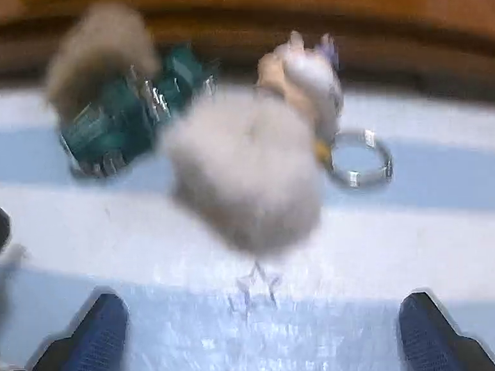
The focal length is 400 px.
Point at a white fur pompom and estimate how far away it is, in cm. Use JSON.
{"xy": [247, 170], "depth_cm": 11.7}
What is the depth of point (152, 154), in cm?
15.9
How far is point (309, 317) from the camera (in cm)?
11.7
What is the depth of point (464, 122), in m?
0.174
